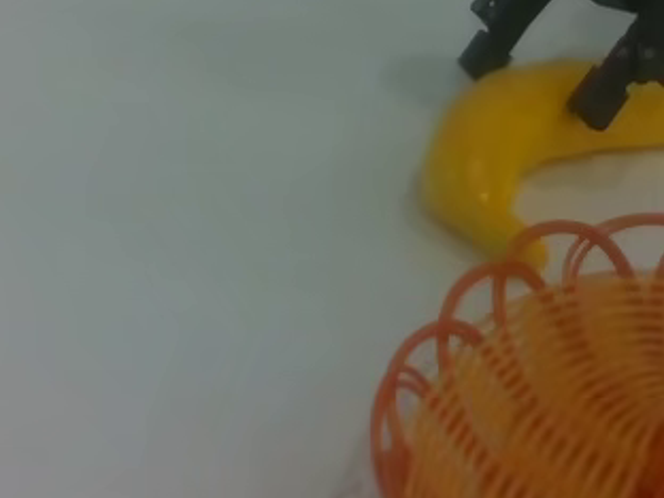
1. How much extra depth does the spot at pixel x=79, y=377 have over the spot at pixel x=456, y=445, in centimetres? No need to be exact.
about 6 centimeters
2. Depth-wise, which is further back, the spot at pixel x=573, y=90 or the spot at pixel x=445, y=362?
the spot at pixel x=573, y=90
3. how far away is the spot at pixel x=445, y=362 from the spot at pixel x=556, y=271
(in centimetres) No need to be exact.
about 11 centimeters
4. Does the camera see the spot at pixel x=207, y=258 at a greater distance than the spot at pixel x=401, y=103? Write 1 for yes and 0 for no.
0
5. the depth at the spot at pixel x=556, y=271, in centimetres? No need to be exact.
about 41 centimeters
